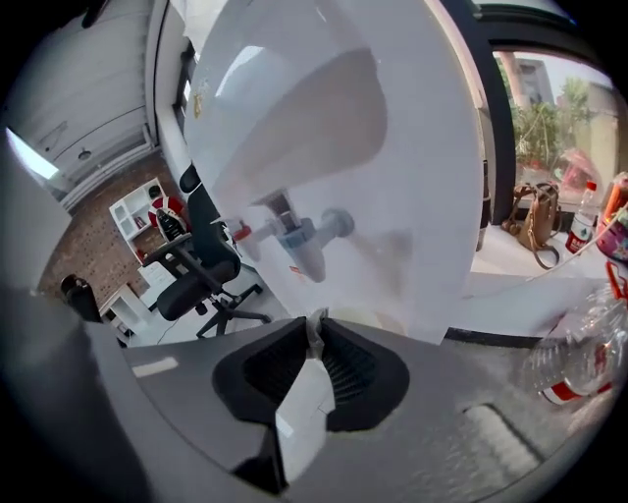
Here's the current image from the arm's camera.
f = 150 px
depth of pixel 387,279
Report lengths in centimeters. Answer in a sentence. -> From the viewpoint of this photo, pixel 387,279 is 12.4 cm away.
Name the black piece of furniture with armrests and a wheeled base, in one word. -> chair
Give the depth of the spot at 239,231 relative to the camera. Report lengths in centimeters. Answer in a sentence. -> The spot at 239,231 sits 16.3 cm from the camera.
please estimate depth for the spot at 306,240
Report lengths in centimeters. Answer in a sentence. -> The spot at 306,240 sits 8.8 cm from the camera.
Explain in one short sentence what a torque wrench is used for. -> A torque wrench is used to tighten bolts or nuts to a set torque.
What's the range from the camera to pixel 221,198? Report lengths in centimeters. Answer in a sentence. -> Pixel 221,198 lies at roughly 20.2 cm from the camera.
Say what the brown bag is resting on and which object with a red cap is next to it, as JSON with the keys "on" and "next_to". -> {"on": "white windowsill", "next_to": "bottle"}
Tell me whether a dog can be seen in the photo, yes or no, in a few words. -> No, there is no dog.
